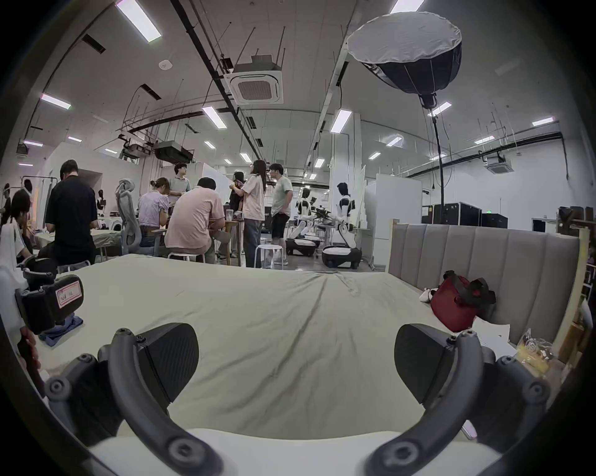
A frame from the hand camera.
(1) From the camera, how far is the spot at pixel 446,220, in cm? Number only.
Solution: 305.4
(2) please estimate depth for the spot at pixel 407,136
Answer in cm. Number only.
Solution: 576.3
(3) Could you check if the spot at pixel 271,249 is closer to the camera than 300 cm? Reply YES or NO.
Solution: YES
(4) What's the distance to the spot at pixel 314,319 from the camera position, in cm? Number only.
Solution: 53.8
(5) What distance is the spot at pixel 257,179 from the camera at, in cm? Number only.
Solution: 213.1
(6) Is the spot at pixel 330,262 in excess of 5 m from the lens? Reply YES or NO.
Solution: NO
